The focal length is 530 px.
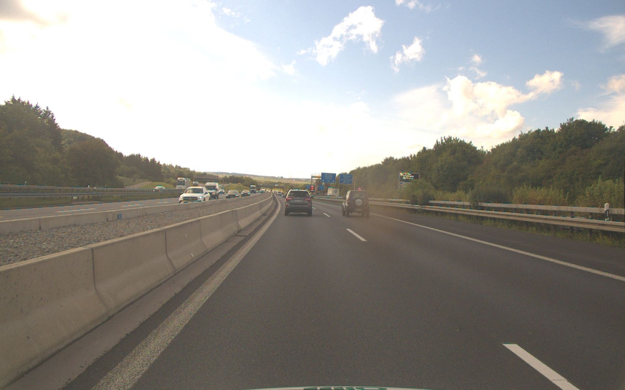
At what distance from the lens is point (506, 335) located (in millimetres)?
5759

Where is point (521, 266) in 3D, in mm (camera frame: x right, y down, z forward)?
(4291, 1501, 11080)

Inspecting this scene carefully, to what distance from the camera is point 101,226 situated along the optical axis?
1171cm

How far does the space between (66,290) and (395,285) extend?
513 cm

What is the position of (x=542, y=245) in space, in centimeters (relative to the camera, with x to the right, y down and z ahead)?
(681, 156, 1596)

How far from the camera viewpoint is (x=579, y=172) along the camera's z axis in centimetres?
6377

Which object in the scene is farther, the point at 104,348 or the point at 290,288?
the point at 290,288

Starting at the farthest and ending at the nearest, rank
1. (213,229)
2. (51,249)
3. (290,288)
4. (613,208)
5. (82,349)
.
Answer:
1. (613,208)
2. (213,229)
3. (290,288)
4. (51,249)
5. (82,349)

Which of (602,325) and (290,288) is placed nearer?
(602,325)

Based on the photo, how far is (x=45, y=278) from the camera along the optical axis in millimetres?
5155

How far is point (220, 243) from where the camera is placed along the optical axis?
15444 mm

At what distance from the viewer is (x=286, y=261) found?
11.9 m

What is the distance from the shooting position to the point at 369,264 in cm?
1128

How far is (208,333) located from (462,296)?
403 cm

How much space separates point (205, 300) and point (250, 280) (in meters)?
1.75

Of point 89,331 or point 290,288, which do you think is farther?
point 290,288

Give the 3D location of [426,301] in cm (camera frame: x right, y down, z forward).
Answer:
(158, 152, 764)

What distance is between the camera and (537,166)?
76.3 meters

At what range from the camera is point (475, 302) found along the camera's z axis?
24.6 ft

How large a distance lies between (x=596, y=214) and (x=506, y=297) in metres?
13.1

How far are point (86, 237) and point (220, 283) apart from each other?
97.7 inches

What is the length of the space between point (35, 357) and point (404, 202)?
46.3 m

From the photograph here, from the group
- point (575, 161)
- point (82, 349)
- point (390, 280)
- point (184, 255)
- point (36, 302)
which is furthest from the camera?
point (575, 161)
